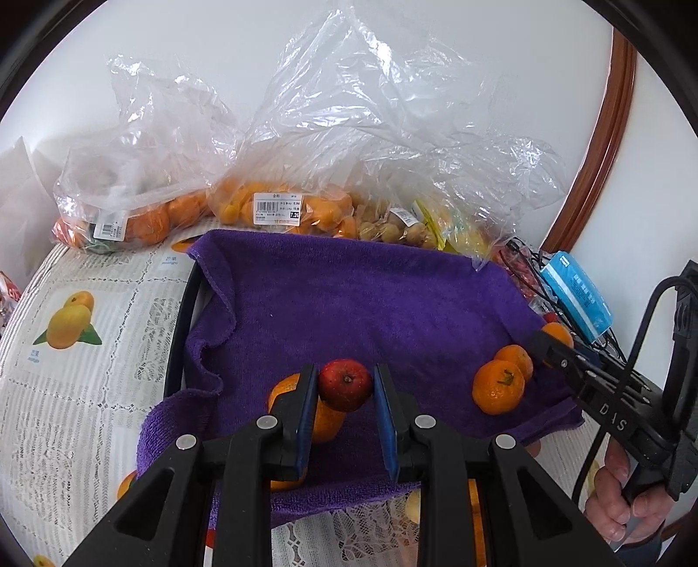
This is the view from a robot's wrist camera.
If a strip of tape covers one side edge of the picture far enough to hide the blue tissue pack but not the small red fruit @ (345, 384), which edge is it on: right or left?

right

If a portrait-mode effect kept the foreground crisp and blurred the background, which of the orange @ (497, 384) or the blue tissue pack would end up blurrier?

the blue tissue pack

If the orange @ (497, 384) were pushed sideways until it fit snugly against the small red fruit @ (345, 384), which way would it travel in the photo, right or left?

left

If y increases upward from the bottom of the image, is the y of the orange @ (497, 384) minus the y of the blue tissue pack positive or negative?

negative

